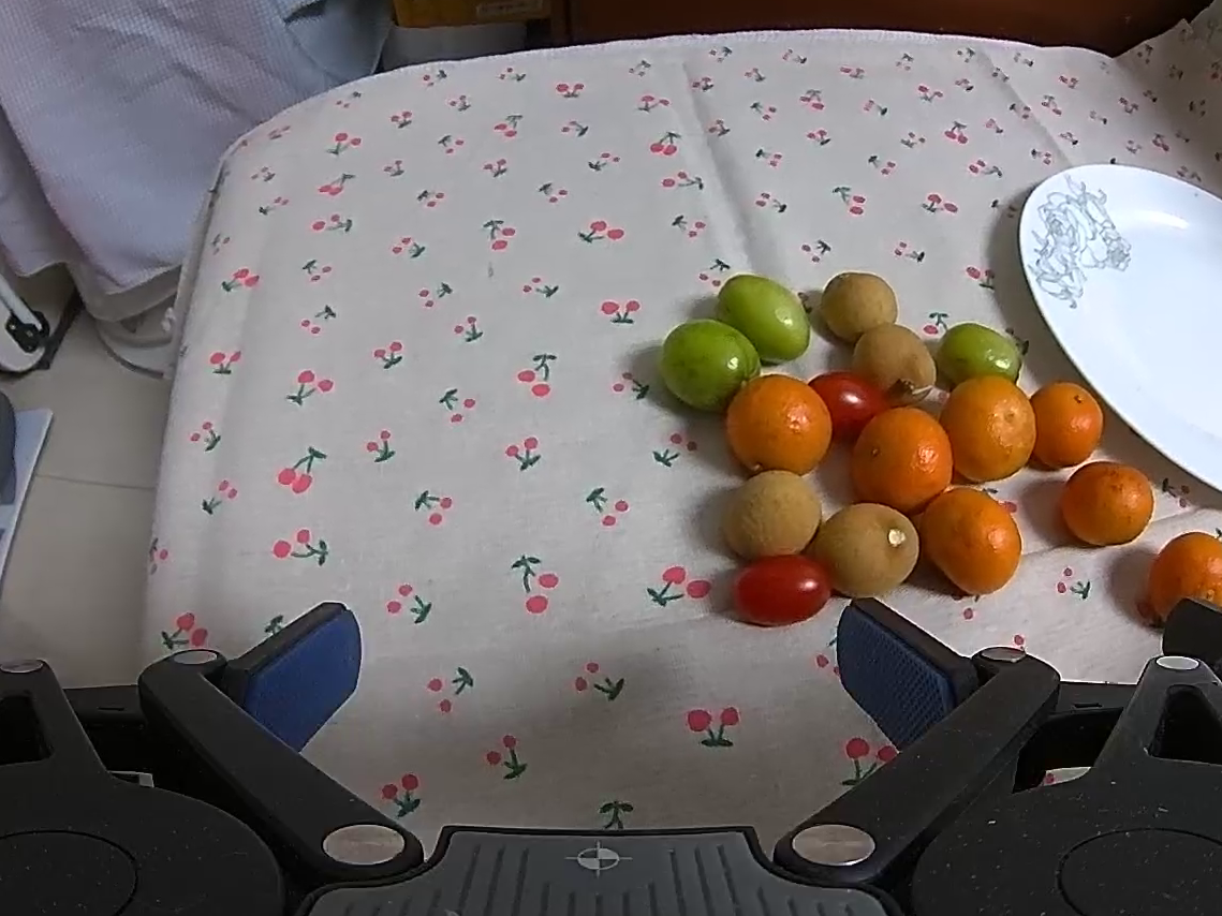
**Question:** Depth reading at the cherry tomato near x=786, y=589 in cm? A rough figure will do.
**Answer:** approx. 21 centimeters

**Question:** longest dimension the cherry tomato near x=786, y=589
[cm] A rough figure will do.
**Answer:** approx. 3 centimeters

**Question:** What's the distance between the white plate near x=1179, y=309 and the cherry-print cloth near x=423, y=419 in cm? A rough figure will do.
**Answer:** approx. 32 centimeters

